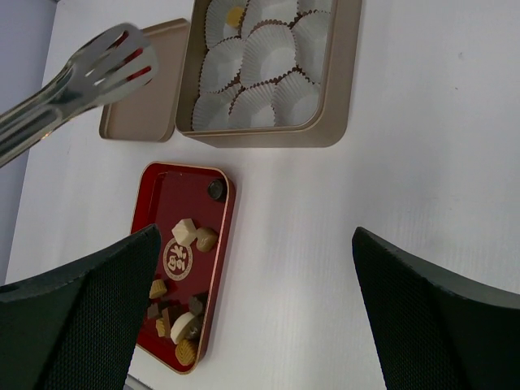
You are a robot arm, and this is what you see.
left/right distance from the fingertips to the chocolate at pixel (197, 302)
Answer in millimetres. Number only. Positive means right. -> -70
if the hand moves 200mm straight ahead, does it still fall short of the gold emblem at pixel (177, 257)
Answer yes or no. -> no
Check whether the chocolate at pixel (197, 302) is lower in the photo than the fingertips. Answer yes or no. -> yes
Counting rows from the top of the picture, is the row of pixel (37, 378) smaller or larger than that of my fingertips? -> larger
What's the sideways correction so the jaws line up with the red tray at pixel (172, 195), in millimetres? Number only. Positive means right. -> -118
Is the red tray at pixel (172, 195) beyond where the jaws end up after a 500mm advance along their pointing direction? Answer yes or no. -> no
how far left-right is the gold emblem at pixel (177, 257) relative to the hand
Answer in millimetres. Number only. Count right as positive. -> -106
